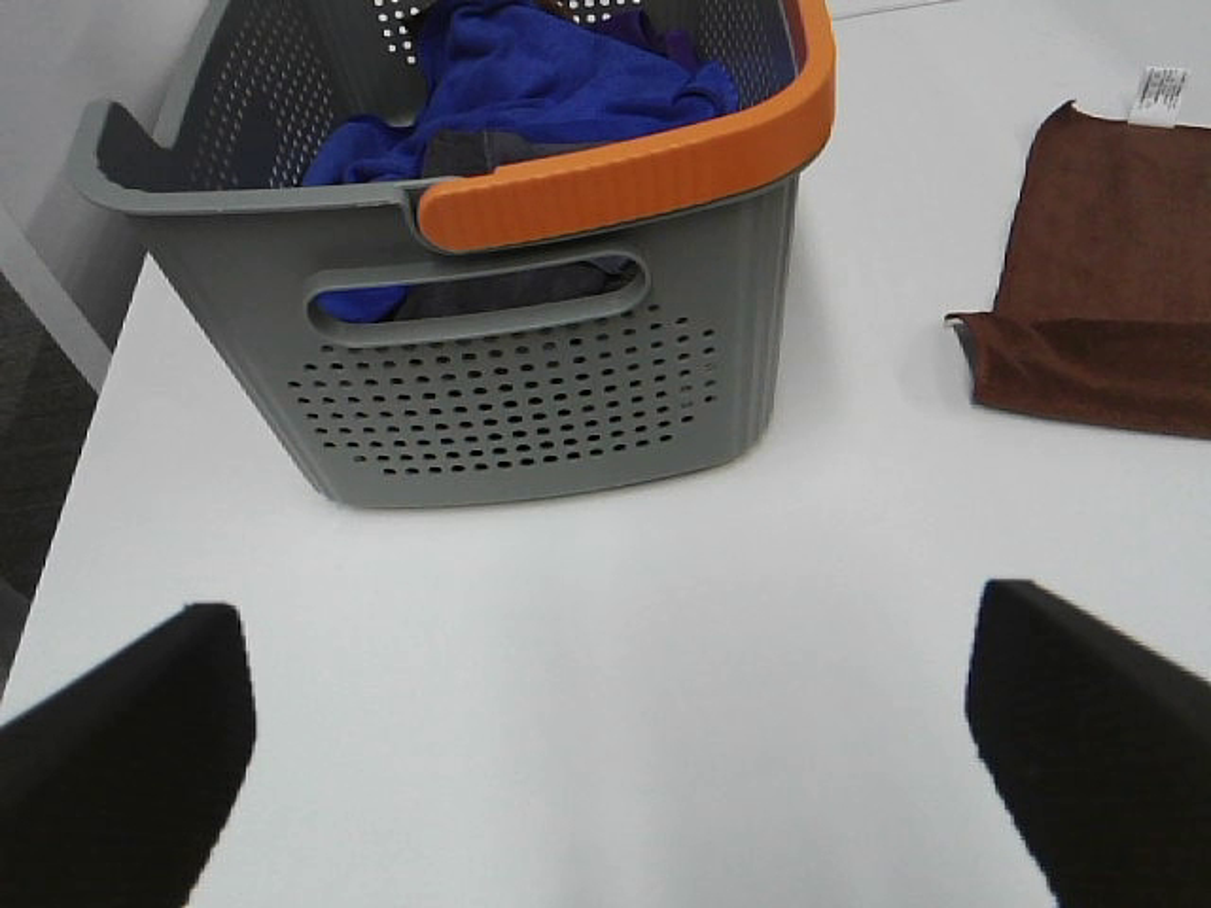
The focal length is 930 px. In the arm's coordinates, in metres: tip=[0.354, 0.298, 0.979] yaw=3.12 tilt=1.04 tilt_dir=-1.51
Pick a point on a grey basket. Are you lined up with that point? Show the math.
Grey basket: at (636, 383)
Where the gripper would land if it went straight down: below the image
Error right in the image ≈ -0.004 m
Error up in the image ≈ 0.195 m
Image right, in the arm's axes = (cos(yaw), sin(yaw)) = (cos(3.12), sin(3.12)) = (-1.000, 0.022)
Image up, in the arm's axes = (-sin(yaw), cos(yaw)) = (-0.022, -1.000)
Move = error right × image right + error up × image up = -0.004 × (-1.000, 0.022) + 0.195 × (-0.022, -1.000) = (0.000, -0.195) m
Goal = tip + move = (0.354, 0.298) + (0.000, -0.195) = (0.354, 0.103) m
Length of the move = √(0.000² + (-0.195)²) = 0.195 m
Lined up (within 0.02 m)? 0.195 ≥ 0.02, so no
